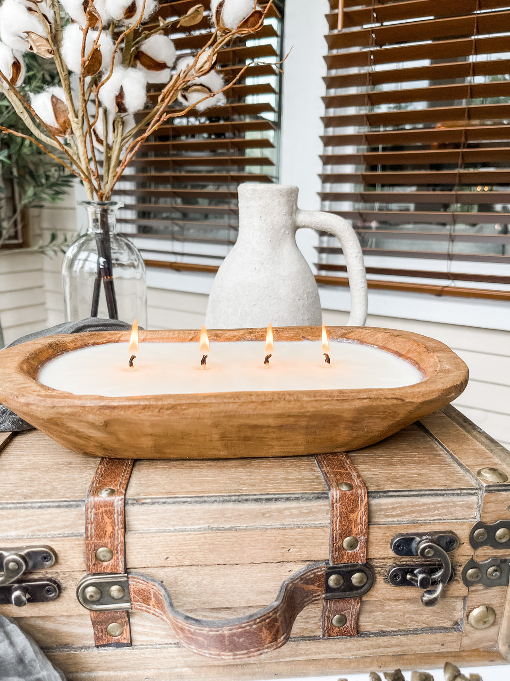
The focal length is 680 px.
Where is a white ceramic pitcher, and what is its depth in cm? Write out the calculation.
Position in the image: (279, 264)
Endpoints: (219, 328), (326, 213)
Span in pixels = sqrt((326 - 219)**2 + (328 - 213)**2) = 157 px
Physical span ~ 18.8 cm
Depth = focal length * physical span / span in pixels = 680 * 18.8 / 157 = 81.4 cm
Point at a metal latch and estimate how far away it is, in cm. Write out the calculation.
Position in the image: (424, 569)
Endpoints: (421, 602), (430, 532)
Span in pixels = sqrt((430 - 421)**2 + (602 - 532)**2) = 71 px
Physical span ~ 5.8 cm
Depth = focal length * physical span / span in pixels = 680 * 5.8 / 71 = 55.5 cm
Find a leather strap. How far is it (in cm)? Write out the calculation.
Position in the image: (235, 628)
Endpoints: (133, 609), (322, 597)
Span in pixels = sqrt((322 - 133)**2 + (609 - 597)**2) = 189 px
Physical span ~ 14.3 cm
Depth = focal length * physical span / span in pixels = 680 * 14.3 / 189 = 51.4 cm
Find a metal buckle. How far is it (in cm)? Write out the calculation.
Position in the image: (104, 592)
Endpoints: (76, 590), (129, 594)
Span in pixels = sqrt((129 - 76)**2 + (594 - 590)**2) = 53 px
Physical span ~ 4.3 cm
Depth = focal length * physical span / span in pixels = 680 * 4.3 / 53 = 55.2 cm
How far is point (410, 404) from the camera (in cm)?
53.5
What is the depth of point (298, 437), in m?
0.55
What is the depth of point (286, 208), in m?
0.82
